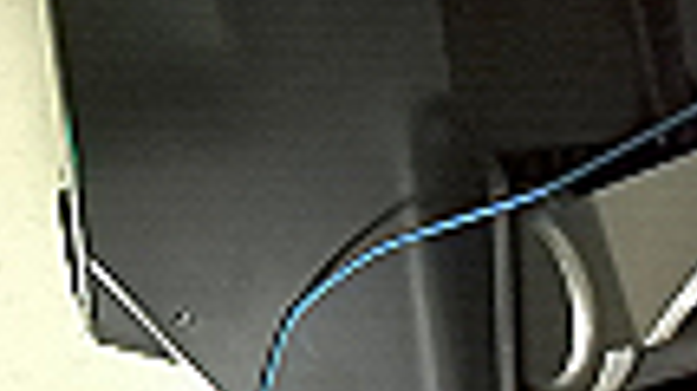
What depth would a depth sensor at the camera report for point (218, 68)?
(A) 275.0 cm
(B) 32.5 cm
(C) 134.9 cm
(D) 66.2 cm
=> (B) 32.5 cm
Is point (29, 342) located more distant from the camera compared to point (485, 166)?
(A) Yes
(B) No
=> (A) Yes
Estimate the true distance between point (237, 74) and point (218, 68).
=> 1.1 cm
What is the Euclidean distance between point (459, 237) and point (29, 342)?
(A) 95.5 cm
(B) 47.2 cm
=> (B) 47.2 cm
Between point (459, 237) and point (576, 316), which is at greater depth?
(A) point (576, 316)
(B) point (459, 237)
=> (B) point (459, 237)
